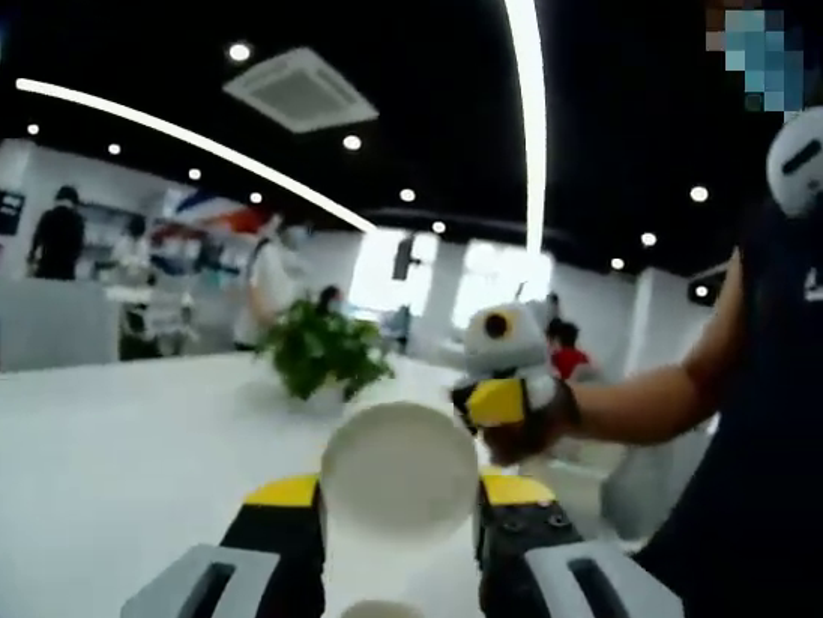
Question: Give me the width of the green plant, please.
[A] 41.7cm
[B] 59.9cm
[C] 29.0cm
[D] 20.2cm
Answer: [C] 29.0cm

Question: the depth at the green plant?
[A] 123.4cm
[B] 77.5cm
Answer: [B] 77.5cm

